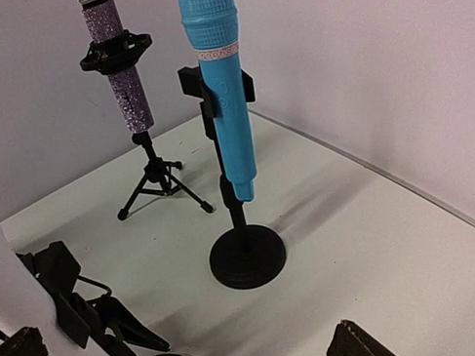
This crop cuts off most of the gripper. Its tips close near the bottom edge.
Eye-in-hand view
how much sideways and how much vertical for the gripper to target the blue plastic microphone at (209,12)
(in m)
right 0.02 / up 0.10

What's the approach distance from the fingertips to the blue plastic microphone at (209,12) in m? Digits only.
0.20

